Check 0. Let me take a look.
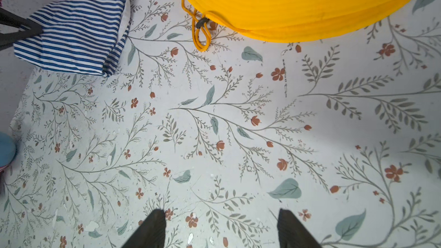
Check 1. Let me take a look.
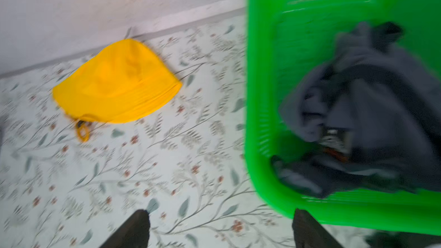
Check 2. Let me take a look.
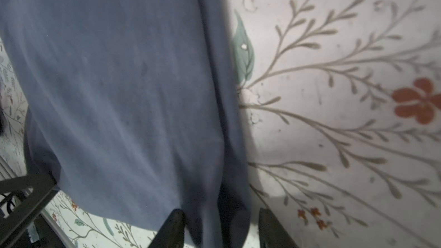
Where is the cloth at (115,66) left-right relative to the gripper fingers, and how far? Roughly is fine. 6 cm to the left to line up with the cloth at (115,66).
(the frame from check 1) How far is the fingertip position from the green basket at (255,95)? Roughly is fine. The green basket at (255,95) is 17 cm away.
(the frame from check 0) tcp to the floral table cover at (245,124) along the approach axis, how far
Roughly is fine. 14 cm along the approach axis.
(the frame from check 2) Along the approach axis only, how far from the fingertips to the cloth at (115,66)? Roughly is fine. 4 cm or so.
